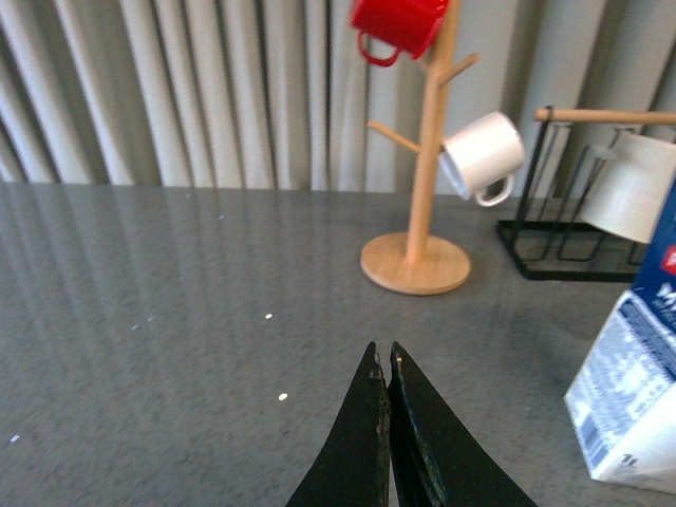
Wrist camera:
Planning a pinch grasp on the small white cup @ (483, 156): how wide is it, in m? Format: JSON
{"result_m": 0.087}
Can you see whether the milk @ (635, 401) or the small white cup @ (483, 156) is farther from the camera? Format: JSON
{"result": "small white cup"}
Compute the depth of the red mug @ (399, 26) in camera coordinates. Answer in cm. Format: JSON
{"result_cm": 34.8}
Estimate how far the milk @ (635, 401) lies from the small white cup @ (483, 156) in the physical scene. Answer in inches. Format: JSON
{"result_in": 9.9}
